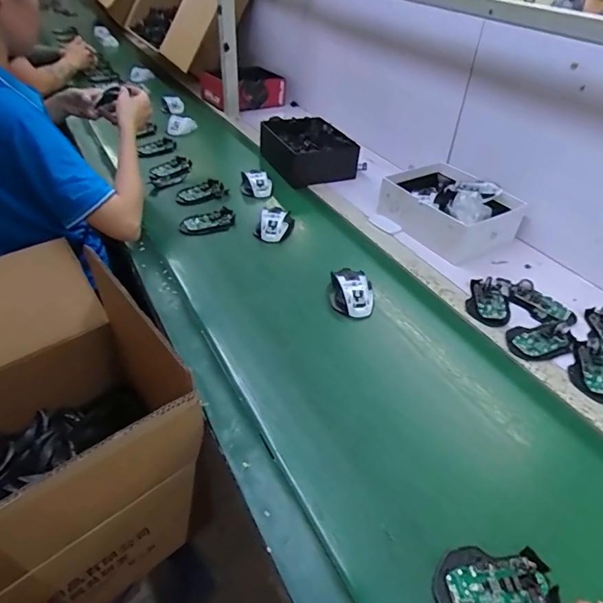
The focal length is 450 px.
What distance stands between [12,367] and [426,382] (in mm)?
680

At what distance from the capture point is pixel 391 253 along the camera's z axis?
0.895 metres

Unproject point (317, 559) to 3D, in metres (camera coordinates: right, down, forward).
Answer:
(0.017, 0.271, 0.468)

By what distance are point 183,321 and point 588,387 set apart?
2.014ft

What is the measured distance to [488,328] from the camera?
73.3 cm

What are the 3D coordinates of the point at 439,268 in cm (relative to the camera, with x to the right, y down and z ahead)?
(26.8, -6.5, 86.3)

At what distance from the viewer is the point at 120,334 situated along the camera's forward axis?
0.856 meters

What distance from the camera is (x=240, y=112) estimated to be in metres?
1.450

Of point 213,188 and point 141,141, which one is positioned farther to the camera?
point 141,141

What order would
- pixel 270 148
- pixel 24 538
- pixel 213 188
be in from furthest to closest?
pixel 270 148, pixel 213 188, pixel 24 538

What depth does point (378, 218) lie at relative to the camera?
0.993m

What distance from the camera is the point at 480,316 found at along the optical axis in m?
0.751

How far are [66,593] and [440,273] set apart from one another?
2.516 feet

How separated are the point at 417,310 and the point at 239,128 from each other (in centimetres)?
97.8

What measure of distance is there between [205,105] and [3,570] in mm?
1275

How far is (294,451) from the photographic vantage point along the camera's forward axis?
1.837ft

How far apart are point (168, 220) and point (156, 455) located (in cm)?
53.9

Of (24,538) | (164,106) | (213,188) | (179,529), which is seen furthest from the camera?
(164,106)

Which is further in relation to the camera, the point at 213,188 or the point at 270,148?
the point at 270,148

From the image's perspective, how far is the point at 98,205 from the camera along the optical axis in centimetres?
78.9

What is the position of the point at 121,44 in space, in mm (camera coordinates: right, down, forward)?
(-866, -1236, 2147)

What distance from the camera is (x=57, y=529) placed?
0.502 m

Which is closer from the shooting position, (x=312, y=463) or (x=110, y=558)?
(x=312, y=463)
